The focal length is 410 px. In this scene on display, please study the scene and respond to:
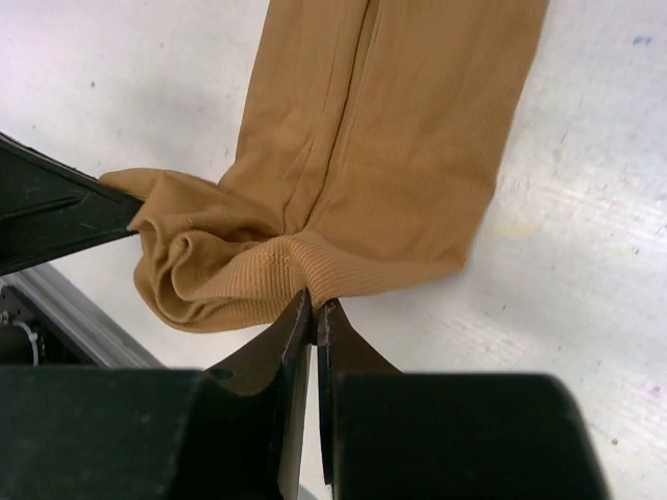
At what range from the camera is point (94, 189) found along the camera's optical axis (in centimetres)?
20.0

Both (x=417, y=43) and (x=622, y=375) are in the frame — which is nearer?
(x=622, y=375)

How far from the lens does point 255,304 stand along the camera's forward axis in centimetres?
17.8

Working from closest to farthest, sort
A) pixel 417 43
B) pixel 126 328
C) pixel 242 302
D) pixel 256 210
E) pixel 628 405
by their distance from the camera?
pixel 242 302 < pixel 628 405 < pixel 417 43 < pixel 256 210 < pixel 126 328

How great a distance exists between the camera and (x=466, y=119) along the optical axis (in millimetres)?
234

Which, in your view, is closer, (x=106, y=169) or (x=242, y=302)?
(x=242, y=302)

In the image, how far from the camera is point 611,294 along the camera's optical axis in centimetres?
20.7

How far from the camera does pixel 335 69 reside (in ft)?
0.88

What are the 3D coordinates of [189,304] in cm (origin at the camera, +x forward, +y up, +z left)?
(19.3, -2.3, 6.8)

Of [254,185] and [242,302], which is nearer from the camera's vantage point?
[242,302]

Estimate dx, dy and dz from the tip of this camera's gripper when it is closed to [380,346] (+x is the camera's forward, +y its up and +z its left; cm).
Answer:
(12.1, -4.3, -3.7)

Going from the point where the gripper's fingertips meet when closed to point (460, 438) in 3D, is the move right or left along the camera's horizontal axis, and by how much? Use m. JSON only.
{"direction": "right", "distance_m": 0.016}

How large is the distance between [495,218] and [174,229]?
173mm

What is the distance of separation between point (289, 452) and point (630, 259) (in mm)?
208

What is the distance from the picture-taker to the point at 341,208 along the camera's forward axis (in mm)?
267

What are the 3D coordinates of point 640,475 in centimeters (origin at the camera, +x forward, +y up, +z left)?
(20.5, -11.1, -15.5)

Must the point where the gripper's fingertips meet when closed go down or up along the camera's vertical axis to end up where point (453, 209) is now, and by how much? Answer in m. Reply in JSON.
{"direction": "up", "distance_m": 0.044}

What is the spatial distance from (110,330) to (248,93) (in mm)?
280

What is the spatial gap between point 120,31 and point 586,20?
393 millimetres

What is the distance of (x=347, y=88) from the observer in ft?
0.87

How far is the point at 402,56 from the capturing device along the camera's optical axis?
9.70 inches

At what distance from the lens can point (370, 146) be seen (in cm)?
25.9

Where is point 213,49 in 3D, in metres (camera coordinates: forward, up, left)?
(0.332, 0.170, 0.099)

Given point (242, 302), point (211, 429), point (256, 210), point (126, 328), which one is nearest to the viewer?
point (211, 429)

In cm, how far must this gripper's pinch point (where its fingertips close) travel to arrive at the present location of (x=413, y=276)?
8.9

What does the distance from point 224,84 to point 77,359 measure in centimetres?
34.1

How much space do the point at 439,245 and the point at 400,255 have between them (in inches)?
0.94
